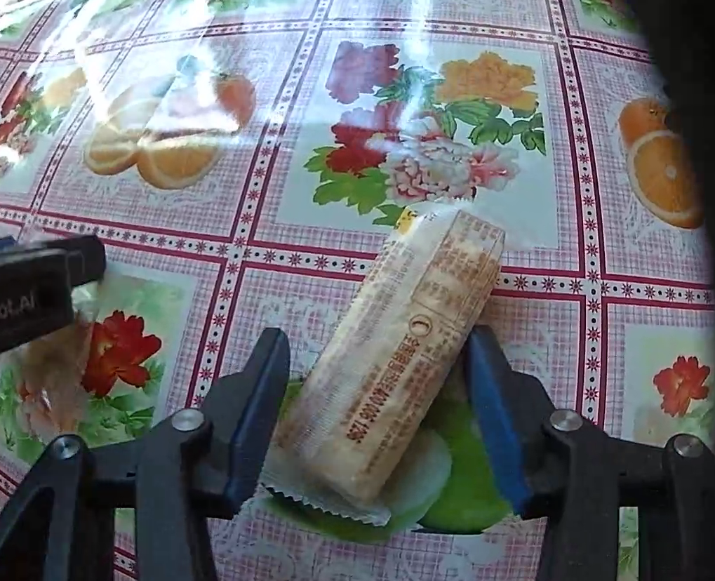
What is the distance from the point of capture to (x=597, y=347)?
119 mm

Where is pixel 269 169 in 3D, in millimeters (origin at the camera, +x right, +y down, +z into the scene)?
(-33, -45, 155)

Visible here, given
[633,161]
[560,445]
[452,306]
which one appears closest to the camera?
[560,445]

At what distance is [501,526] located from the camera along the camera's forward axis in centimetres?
10.8

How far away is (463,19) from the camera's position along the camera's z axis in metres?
0.169

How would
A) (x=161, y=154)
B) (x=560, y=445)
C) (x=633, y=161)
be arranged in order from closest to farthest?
1. (x=560, y=445)
2. (x=633, y=161)
3. (x=161, y=154)

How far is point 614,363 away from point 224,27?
0.766ft

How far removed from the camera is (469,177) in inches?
5.65

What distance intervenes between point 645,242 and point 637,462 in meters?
0.090

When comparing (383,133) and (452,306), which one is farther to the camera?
(383,133)

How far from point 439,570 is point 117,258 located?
0.157 meters

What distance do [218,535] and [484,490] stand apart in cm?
8.2

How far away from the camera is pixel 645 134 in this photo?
13.9 centimetres

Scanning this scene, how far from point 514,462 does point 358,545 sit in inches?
2.53

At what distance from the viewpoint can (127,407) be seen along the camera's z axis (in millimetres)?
133

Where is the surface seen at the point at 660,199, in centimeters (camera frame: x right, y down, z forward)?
(11.3, -3.0, 13.0)

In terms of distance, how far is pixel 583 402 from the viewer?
0.377 ft

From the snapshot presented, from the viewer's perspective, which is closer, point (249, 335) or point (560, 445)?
point (560, 445)

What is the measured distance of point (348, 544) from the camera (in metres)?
0.112

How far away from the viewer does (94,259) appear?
0.471 ft

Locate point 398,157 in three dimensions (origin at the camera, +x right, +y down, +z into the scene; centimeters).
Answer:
(1.5, -4.7, 14.9)

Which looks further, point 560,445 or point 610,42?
point 610,42

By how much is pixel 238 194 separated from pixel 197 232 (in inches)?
0.83
